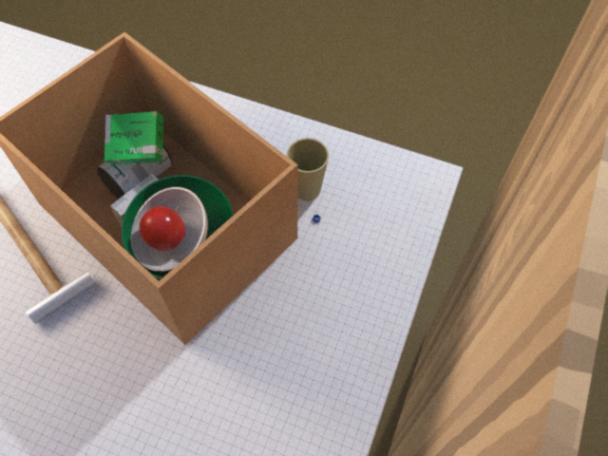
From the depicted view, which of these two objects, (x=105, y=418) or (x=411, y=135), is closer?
(x=105, y=418)

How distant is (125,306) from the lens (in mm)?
1041

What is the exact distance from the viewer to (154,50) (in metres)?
2.391

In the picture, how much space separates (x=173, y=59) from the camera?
237.1 centimetres

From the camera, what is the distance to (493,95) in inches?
90.39

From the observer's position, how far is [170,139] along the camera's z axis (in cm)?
120.1

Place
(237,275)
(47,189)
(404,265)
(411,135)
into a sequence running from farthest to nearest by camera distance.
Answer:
(411,135)
(404,265)
(237,275)
(47,189)

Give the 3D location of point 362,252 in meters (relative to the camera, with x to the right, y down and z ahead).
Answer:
(0.099, 0.041, 1.091)

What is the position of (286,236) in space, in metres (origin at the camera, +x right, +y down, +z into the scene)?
(-0.029, 0.013, 1.054)

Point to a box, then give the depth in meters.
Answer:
[134, 138], 1.050 meters

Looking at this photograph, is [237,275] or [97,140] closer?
[237,275]

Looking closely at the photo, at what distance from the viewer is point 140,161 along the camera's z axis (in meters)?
1.064

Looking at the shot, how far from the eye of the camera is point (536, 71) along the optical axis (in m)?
2.352

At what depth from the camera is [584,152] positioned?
0.537 meters

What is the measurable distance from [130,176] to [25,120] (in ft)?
0.609

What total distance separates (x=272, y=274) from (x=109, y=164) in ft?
1.082

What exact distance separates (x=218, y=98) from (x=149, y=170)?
235mm

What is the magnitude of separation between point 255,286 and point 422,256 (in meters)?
0.286
